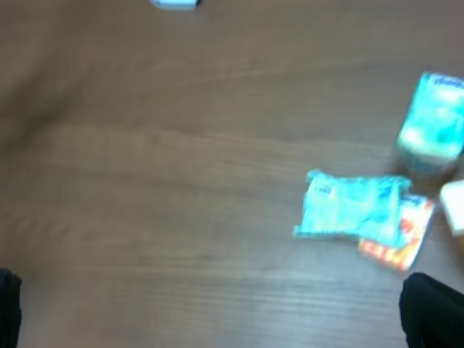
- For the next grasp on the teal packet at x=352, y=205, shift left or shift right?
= right
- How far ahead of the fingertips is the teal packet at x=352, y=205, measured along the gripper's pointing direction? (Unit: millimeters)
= 269
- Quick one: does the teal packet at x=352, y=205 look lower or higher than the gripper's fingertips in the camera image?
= higher
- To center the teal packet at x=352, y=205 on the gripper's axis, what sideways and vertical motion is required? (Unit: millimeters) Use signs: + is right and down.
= 138, 146
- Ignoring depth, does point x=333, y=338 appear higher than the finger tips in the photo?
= no
